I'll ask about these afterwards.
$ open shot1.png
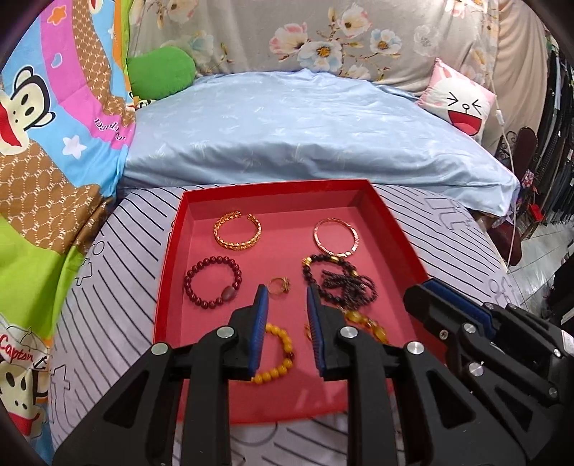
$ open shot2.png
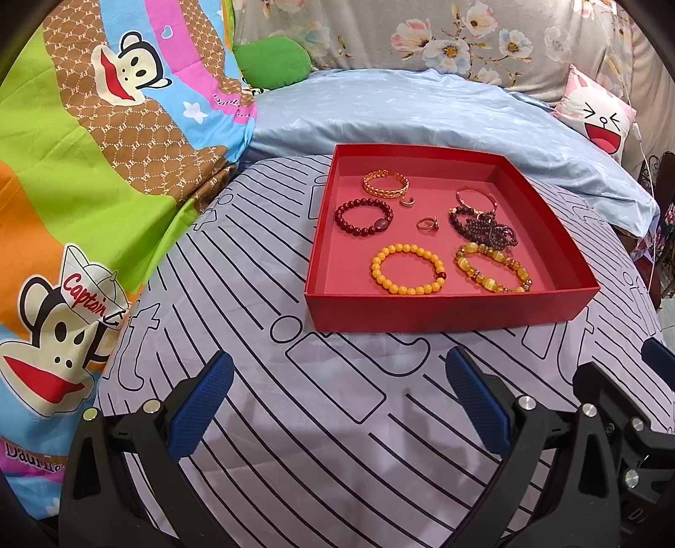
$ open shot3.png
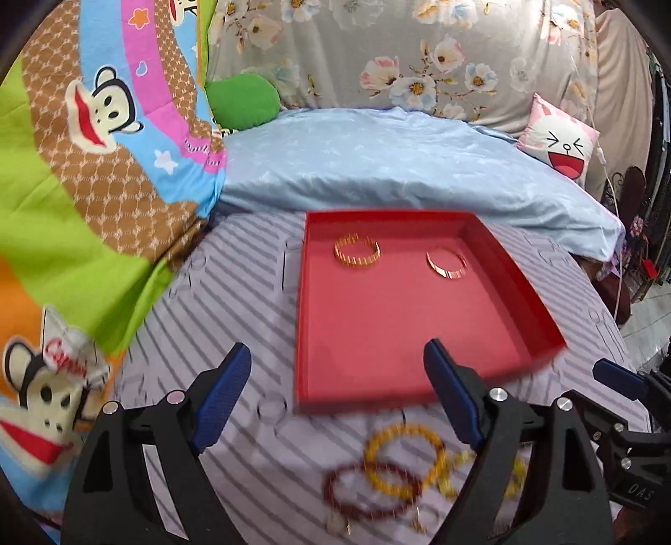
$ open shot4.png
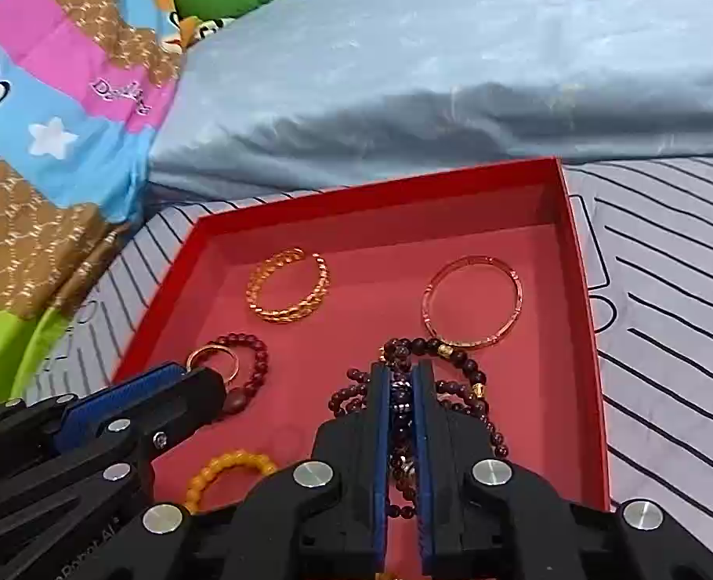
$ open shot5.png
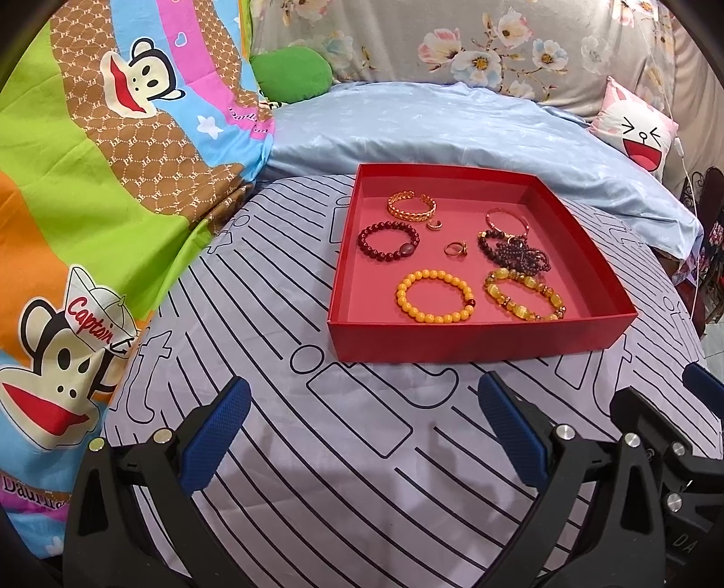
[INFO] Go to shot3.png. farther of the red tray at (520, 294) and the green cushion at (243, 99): green cushion
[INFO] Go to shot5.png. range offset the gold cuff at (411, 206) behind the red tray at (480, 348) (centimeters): 16
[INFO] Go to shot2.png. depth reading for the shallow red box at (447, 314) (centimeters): 16
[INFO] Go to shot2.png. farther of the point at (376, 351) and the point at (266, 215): point at (266, 215)
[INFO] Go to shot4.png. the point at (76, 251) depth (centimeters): 45
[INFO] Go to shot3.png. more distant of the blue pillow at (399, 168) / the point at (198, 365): blue pillow at (399, 168)
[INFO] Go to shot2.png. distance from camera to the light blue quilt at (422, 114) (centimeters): 45
